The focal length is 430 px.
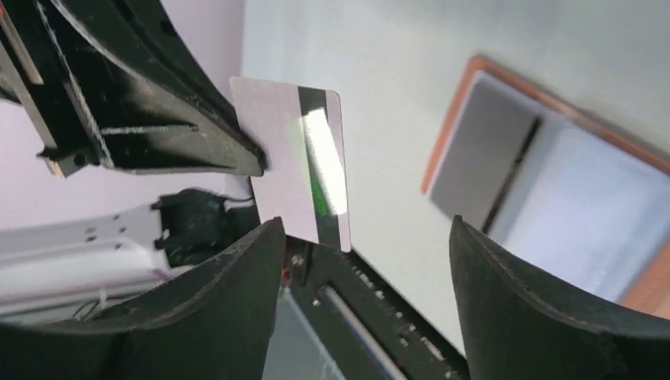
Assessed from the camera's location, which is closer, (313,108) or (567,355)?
(567,355)

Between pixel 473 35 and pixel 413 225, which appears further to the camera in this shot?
pixel 413 225

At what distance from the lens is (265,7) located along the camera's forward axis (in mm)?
612

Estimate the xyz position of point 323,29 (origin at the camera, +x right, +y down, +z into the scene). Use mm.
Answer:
(-11, -170, 449)

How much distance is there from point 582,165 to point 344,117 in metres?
0.25

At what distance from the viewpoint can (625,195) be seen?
184 millimetres

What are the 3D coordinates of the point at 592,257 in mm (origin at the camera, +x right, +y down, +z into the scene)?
(127, 33, 200)

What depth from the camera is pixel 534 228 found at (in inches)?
9.02

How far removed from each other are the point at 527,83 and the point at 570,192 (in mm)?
65

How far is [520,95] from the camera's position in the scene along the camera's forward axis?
230 mm

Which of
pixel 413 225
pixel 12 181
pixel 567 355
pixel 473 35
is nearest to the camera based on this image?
pixel 567 355

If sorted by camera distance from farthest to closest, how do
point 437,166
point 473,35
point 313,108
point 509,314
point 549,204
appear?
point 437,166
point 473,35
point 549,204
point 313,108
point 509,314

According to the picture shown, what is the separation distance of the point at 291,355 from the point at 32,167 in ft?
1.66

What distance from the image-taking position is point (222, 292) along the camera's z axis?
88 millimetres

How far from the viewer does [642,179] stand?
0.18 m

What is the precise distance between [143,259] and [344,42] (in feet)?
1.02

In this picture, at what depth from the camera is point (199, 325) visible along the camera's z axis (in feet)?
0.25

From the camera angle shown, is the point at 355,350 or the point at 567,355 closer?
the point at 567,355

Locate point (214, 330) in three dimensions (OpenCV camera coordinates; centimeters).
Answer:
(-2.3, 2.7, 8.4)

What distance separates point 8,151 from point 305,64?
505mm

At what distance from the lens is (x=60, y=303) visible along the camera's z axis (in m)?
0.72

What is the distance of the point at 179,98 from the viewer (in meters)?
0.20

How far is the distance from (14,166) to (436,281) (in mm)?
693
